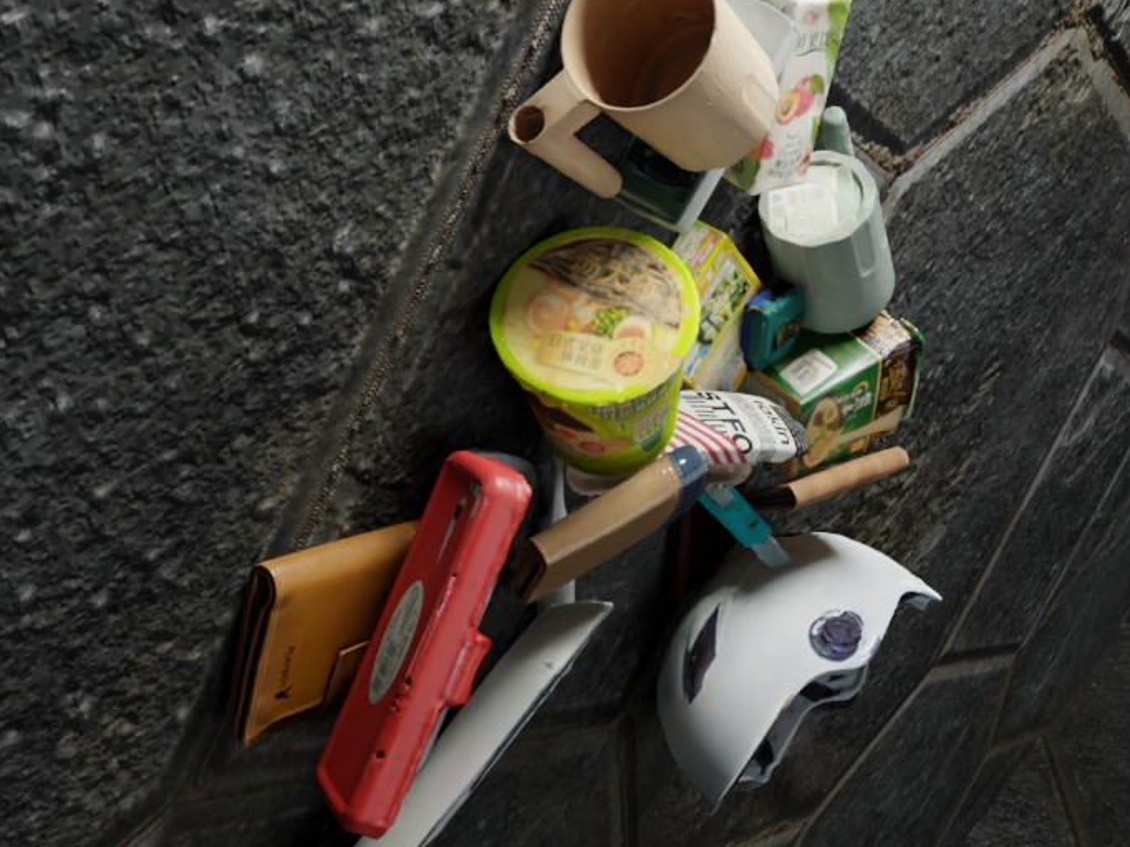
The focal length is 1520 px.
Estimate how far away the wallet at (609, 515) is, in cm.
87.5
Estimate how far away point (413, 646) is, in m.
0.784
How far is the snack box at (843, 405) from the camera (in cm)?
110.5
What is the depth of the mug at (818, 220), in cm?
104.5
